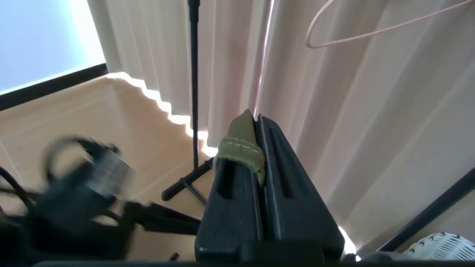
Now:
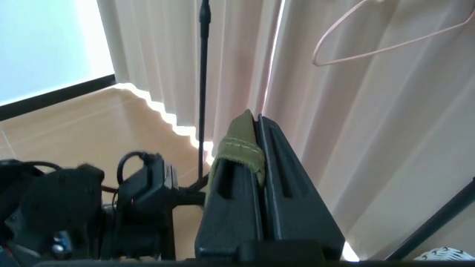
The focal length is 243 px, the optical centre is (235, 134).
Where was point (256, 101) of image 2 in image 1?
[250, 88]
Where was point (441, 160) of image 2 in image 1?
[440, 145]
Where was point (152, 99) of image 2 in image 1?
[147, 88]
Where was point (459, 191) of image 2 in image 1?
[458, 177]
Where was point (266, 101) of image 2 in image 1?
[261, 88]
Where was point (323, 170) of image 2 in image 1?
[320, 158]
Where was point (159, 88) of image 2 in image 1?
[154, 76]
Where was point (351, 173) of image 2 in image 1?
[348, 160]
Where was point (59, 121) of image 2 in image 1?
[52, 113]
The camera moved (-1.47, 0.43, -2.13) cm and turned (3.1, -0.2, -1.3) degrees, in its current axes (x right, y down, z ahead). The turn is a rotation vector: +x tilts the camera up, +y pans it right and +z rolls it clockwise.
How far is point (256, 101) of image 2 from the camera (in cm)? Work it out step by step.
In image 1: (250, 88)
Lens distortion: small
Corrected for the turn = (250, 88) rotated by (-3.1, 0.2, 1.3) degrees = (252, 102)
Parallax in x = 252 - 256 = -4 px, too small to triangulate
Estimated depth ≈ 83.2 cm
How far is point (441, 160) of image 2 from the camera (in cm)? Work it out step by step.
In image 1: (440, 145)
Lens distortion: small
Corrected for the turn = (440, 145) rotated by (-3.1, 0.2, 1.3) degrees = (442, 163)
Parallax in y = 163 - 160 = 3 px, too small to triangulate
Estimated depth ≈ 56.1 cm
